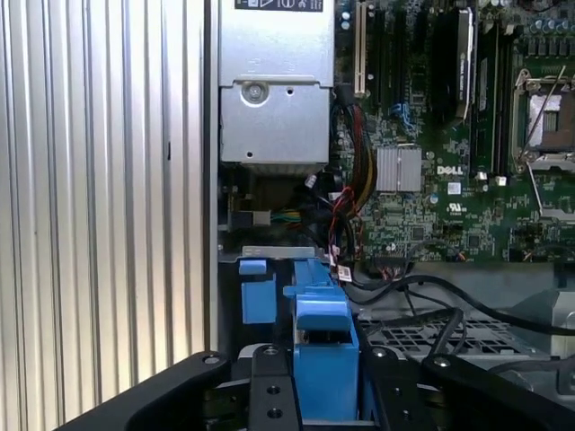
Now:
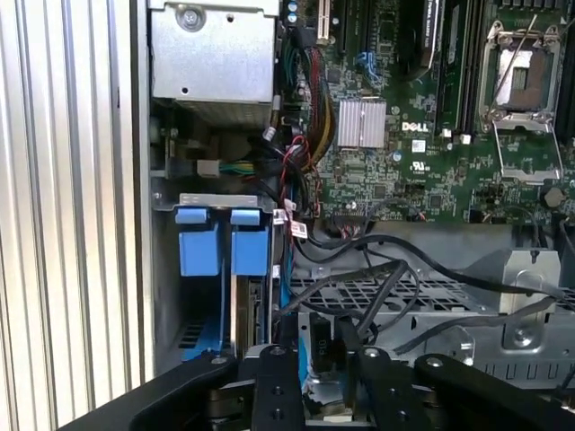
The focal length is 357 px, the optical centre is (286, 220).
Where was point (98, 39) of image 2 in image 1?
[153, 101]
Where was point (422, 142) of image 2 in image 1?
[458, 184]
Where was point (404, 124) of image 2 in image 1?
[439, 168]
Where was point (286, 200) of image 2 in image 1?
[333, 246]
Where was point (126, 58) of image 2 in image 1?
[178, 117]
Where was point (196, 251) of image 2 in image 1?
[256, 300]
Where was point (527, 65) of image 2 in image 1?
[557, 108]
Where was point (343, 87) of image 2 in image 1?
[379, 136]
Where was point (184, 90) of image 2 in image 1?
[249, 154]
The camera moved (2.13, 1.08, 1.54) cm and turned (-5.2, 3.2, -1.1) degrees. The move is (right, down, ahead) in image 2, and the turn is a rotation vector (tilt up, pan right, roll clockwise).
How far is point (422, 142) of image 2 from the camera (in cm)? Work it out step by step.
Match in image 1: (458, 184)
Lens distortion: small
Without the rotation = (458, 184) rotated by (5.2, -3.2, 1.1) degrees = (437, 155)
Shift in x = 437 - 422 = 15 px
Pixels from centre = 437 - 286 = 151 px
Depth = (focal length * move right - pixels from centre * move ahead) / shift = (357 * 2.13 - 151 * 1.54) / 15 = (760.41 - 232.54) / 15 = 527.87 / 15 = 35.2 cm
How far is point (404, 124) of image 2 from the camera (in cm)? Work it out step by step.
Match in image 1: (439, 168)
Lens distortion: small
Without the rotation = (439, 168) rotated by (5.2, -3.2, 1.1) degrees = (420, 139)
Shift in x = 420 - 404 = 16 px
Pixels from centre = 420 - 286 = 134 px
Depth = (focal length * move right - pixels from centre * move ahead) / shift = (357 * 2.13 - 134 * 1.54) / 16 = (760.41 - 206.36) / 16 = 554.05 / 16 = 34.6 cm
